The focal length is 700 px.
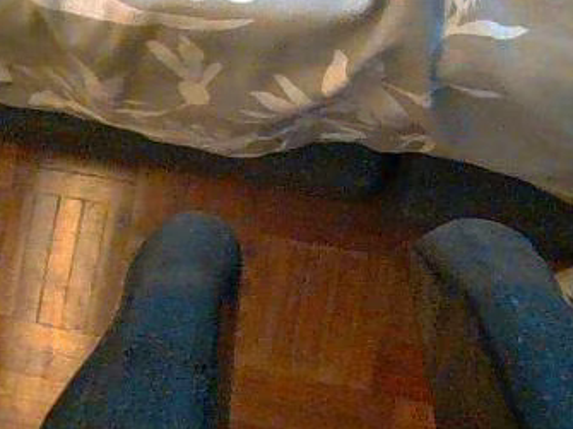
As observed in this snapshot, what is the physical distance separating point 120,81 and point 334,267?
422 millimetres

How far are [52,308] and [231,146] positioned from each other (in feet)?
1.34

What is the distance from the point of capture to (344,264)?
2.171 feet

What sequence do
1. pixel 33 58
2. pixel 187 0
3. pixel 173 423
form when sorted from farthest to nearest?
pixel 33 58 → pixel 187 0 → pixel 173 423

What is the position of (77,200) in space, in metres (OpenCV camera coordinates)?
(-0.206, -0.012, 0.678)

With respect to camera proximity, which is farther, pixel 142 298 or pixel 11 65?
pixel 11 65

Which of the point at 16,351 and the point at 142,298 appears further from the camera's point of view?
the point at 16,351

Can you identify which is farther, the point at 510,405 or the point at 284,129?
the point at 284,129

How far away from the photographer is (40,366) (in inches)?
26.64

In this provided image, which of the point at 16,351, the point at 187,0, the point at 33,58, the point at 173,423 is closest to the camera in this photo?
the point at 173,423

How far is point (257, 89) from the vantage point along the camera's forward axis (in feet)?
0.83

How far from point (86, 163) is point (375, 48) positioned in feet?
1.68

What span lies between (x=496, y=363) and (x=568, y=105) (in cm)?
18.3

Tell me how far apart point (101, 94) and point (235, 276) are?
0.22m

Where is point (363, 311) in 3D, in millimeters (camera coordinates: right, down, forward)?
(73, 94, 661)

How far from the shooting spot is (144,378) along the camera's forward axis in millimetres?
63

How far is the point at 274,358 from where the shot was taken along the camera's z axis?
669mm

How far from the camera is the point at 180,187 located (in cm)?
67.6

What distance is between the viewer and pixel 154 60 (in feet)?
0.83

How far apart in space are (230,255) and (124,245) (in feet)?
1.99

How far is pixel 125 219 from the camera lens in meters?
0.67

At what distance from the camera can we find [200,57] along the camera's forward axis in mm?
245

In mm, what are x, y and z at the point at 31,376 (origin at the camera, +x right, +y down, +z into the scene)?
(-253, 162, 677)
